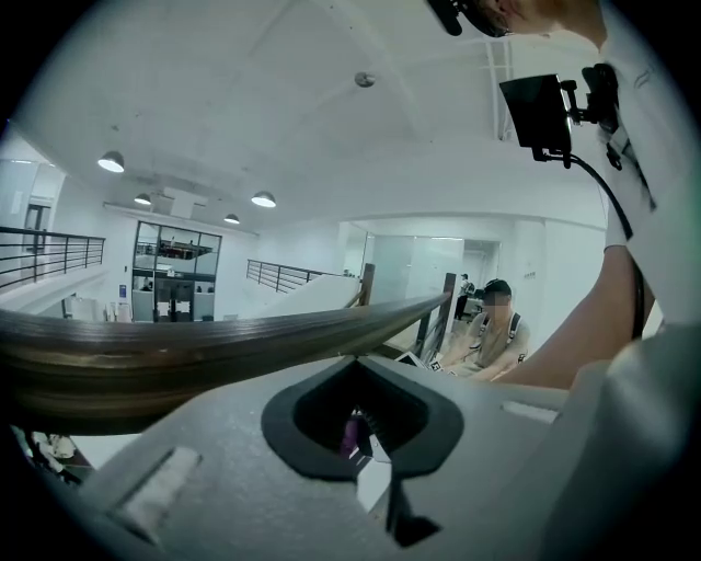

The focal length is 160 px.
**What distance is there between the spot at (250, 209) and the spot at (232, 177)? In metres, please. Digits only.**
1.98

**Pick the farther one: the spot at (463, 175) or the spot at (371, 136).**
spot at (371, 136)

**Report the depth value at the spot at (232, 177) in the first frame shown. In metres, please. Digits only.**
3.64

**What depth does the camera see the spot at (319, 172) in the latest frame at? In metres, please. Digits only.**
3.73

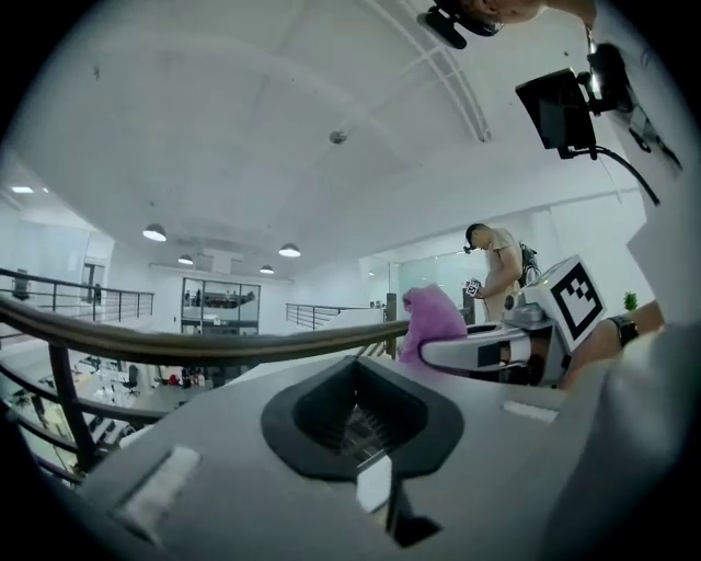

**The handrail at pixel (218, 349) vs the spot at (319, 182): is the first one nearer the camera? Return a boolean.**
true

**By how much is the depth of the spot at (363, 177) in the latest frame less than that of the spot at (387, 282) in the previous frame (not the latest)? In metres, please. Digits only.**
1.62

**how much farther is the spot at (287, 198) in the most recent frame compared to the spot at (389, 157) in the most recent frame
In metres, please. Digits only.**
1.17

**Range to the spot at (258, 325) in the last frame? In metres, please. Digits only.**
6.75

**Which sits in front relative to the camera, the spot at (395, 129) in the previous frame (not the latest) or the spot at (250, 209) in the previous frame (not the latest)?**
spot at (395, 129) in the previous frame (not the latest)

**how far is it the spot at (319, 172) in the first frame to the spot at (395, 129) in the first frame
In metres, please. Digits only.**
2.22

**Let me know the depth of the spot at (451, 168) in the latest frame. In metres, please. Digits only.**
2.12

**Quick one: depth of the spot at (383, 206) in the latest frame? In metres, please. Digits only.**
3.19

